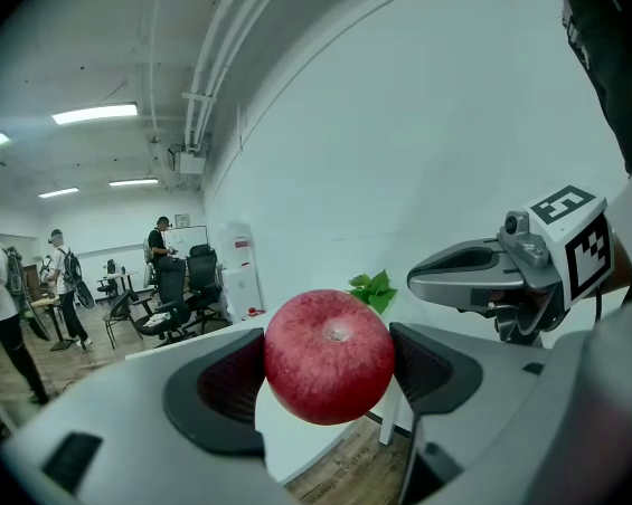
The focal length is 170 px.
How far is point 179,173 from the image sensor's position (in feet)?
9.302

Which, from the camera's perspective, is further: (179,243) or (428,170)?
(179,243)

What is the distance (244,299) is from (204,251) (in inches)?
51.87

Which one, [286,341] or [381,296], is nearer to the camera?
[286,341]

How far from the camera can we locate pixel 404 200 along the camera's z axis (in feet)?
1.669

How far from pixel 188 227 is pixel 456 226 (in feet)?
17.344

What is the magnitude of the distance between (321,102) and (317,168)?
1.142 ft

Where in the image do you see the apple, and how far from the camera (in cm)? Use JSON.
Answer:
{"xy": [329, 354], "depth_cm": 5.7}

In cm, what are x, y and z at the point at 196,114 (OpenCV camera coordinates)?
(-160.8, -180.9, 157.5)

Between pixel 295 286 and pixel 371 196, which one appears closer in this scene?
pixel 371 196

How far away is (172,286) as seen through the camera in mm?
1620

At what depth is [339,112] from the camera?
0.613m

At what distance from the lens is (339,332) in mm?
65

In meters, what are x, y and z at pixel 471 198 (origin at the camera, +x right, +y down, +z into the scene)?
(0.432, -0.150, 0.352)

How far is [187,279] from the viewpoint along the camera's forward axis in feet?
7.353

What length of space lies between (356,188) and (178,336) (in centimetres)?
248.3

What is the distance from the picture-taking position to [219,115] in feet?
6.679

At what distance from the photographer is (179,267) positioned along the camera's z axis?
164.8 centimetres
